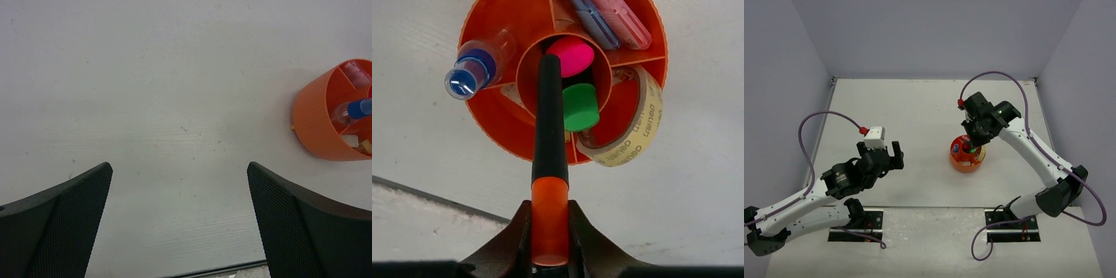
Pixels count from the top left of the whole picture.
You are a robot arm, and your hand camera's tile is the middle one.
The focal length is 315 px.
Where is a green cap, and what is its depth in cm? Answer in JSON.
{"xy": [579, 105], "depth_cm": 20.0}
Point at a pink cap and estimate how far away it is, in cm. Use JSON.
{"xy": [570, 56], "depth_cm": 19.3}
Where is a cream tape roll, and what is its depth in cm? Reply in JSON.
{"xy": [640, 120], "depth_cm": 20.3}
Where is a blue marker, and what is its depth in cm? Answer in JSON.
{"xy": [471, 73], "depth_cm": 15.9}
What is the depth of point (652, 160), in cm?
36.5
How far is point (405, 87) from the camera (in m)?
0.32
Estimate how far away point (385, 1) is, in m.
0.28
